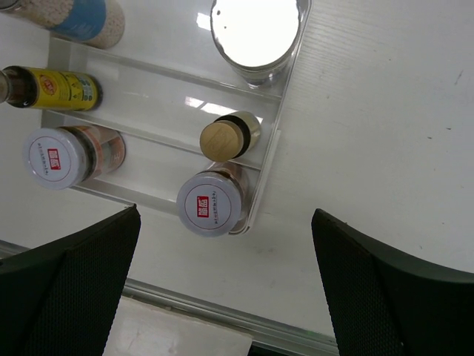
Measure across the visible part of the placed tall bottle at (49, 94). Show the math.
True size ≈ 3.6 cm
Endpoints: (49, 108), (51, 71)
Size in the image = √((51 − 49)² + (108 − 71)²) = 37 px
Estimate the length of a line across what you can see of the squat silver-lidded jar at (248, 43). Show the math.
True size ≈ 5.2 cm
Endpoints: (215, 43), (296, 43)
Size in the image = 296 − 215 = 81 px
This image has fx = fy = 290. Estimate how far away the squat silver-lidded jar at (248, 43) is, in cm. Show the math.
Distance = focal length × true size / size in the image = 290 × 5.2 / 81 = 18.6 cm
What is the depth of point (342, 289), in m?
0.106
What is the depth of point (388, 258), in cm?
8.4
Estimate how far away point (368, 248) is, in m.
0.093
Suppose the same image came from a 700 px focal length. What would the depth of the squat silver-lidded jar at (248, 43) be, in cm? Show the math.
Distance = focal length × true size / size in the image = 700 × 5.2 / 81 = 44.9 cm
